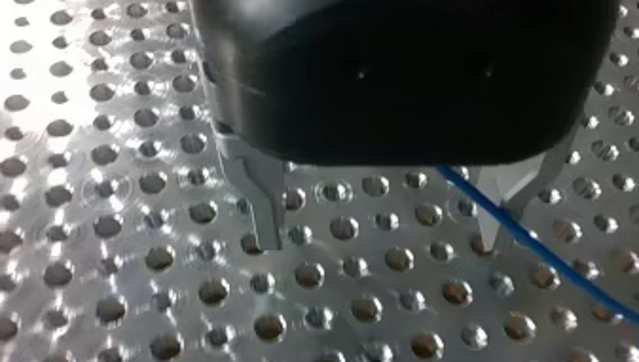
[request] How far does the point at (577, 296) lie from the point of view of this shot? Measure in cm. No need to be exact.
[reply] 17cm
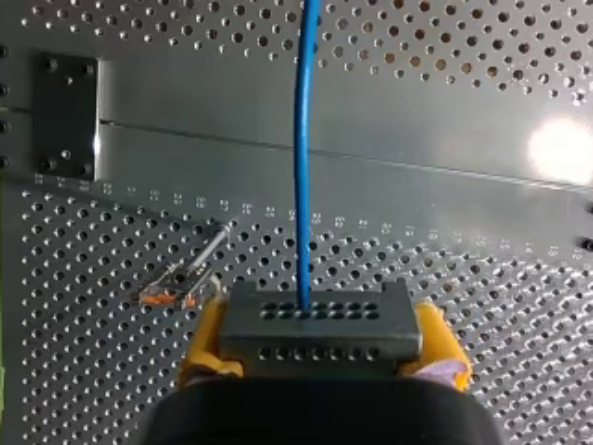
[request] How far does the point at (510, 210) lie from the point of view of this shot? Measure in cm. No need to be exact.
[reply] 46cm
